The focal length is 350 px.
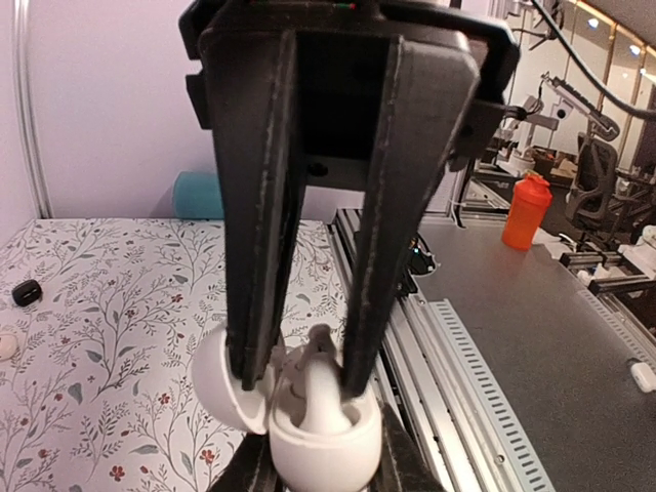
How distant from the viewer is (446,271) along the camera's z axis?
62.2 cm

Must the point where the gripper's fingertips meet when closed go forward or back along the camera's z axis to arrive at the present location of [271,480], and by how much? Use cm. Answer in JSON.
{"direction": "back", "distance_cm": 2.8}

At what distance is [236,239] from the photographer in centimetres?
6.9

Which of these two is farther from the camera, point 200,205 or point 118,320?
point 200,205

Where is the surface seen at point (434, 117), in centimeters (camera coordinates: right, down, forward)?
(2.3, -2.6, 6.7)

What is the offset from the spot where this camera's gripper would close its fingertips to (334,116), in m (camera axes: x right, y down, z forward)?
(0.003, -0.090, 0.010)

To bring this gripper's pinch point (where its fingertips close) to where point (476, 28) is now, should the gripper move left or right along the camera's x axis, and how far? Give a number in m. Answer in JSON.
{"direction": "right", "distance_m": 0.042}

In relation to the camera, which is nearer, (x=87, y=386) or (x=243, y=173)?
(x=243, y=173)

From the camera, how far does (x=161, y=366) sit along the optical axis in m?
0.373

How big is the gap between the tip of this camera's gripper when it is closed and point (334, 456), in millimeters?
40

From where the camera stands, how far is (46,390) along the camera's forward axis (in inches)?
11.83

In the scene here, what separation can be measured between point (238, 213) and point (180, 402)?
1.159ft

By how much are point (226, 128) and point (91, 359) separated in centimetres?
43.5

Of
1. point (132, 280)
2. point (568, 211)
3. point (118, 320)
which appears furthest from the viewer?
point (568, 211)

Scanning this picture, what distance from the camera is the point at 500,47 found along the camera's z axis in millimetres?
82

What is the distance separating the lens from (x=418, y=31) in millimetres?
73

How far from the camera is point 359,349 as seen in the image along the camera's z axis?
0.069 meters

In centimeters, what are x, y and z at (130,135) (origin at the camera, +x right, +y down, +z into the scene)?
(-41.2, -22.4, 64.1)

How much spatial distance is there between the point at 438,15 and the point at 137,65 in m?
0.701

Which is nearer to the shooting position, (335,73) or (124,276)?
(335,73)

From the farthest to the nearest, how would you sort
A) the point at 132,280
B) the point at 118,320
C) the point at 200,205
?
the point at 200,205 → the point at 132,280 → the point at 118,320

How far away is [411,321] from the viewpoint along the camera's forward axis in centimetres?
49.4

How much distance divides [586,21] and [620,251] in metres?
4.221

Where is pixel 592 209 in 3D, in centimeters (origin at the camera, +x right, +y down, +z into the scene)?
(197.2, -23.3, 204.8)

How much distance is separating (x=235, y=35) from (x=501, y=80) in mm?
76

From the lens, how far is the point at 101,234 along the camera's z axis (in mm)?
611

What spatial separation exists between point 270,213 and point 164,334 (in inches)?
16.69
